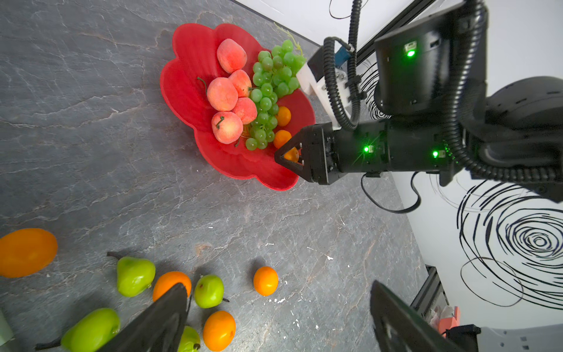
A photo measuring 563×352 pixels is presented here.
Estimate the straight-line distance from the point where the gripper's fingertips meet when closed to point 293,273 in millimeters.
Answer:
230

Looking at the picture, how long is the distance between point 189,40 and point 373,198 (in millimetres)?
506

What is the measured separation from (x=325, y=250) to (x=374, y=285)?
0.934 ft

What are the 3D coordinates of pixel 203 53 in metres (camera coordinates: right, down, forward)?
(-0.109, -0.168, 0.284)

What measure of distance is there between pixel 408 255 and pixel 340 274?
0.313 m

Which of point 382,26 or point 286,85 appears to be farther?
point 382,26

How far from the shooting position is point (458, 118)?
0.151m

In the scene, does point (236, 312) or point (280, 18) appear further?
point (280, 18)

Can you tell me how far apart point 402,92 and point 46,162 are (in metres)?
0.319

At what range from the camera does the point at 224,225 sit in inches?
10.35

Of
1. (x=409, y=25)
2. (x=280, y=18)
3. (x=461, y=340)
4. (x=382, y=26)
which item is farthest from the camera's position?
(x=382, y=26)

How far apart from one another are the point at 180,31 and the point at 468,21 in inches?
11.22

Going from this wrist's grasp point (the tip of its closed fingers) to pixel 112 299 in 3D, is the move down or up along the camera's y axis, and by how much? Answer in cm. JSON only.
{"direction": "down", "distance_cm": 5.3}

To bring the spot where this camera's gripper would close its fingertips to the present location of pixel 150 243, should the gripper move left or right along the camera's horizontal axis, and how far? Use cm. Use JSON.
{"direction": "left", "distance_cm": 13.6}

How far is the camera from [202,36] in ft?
0.902

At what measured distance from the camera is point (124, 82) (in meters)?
0.239

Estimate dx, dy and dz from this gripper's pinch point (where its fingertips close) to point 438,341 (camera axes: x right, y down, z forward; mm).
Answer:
(48, -4, -35)

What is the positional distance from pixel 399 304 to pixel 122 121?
291 mm

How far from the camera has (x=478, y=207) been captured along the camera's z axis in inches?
21.41

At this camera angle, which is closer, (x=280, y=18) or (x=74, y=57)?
(x=74, y=57)

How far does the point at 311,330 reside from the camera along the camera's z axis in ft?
0.969

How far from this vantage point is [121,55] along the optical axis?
0.246 meters

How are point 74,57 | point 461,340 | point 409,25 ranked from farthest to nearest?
point 461,340 → point 74,57 → point 409,25

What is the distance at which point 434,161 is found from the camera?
178 millimetres

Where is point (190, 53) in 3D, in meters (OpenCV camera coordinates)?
(-0.119, -0.157, 0.265)

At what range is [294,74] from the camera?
331 millimetres

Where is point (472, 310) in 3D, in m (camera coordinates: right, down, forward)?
(0.568, 0.363, 0.577)
